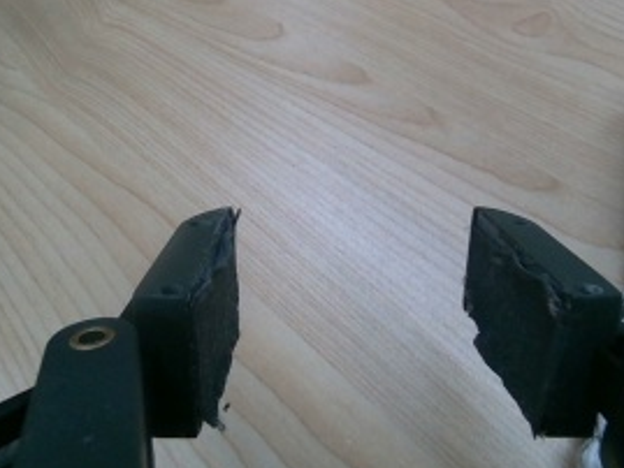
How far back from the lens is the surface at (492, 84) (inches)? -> The depth is 7.5 in.
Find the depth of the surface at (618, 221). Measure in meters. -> Roughly 0.159 m.
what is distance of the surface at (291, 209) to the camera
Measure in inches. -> Depth: 7.3 in.
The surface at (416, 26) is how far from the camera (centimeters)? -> Maybe 21.0 cm.
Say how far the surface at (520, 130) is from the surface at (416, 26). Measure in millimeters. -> Around 66 mm, point to point.
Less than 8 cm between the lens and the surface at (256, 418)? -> No
